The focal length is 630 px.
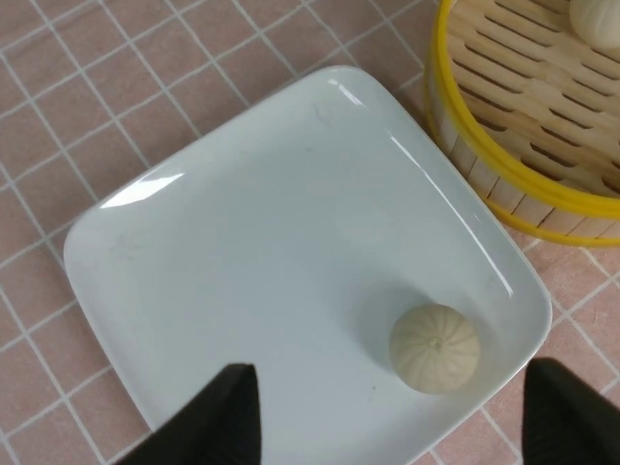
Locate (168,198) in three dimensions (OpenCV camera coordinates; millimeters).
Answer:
(-95, -23, 438)

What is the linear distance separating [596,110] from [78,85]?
0.368 meters

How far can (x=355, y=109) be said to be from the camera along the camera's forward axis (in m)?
0.450

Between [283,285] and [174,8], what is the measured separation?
239 mm

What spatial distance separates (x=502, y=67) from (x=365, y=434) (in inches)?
10.31

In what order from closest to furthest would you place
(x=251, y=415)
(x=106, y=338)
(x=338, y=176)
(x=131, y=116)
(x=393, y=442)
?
(x=251, y=415) → (x=393, y=442) → (x=106, y=338) → (x=338, y=176) → (x=131, y=116)

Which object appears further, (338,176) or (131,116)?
(131,116)

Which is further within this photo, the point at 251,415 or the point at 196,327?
the point at 196,327

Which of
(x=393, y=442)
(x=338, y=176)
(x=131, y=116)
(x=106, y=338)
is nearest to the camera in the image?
(x=393, y=442)

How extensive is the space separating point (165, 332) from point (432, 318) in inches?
6.70

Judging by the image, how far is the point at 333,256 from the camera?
41.8cm

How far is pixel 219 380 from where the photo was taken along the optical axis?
0.107m

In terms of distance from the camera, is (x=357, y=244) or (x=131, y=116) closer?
(x=357, y=244)

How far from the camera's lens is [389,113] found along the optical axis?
0.440 metres

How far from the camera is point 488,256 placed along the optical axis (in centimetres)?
40.4

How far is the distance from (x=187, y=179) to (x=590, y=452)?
38.3cm

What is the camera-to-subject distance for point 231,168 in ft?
1.458

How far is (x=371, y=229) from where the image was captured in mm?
422

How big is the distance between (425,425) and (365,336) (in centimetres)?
6.5

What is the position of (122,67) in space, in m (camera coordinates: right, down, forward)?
(-0.138, -0.122, 0.485)

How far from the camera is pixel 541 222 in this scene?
394mm

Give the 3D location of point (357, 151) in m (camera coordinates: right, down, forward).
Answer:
(0.033, -0.057, 0.442)

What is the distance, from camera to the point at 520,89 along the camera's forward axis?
0.423m
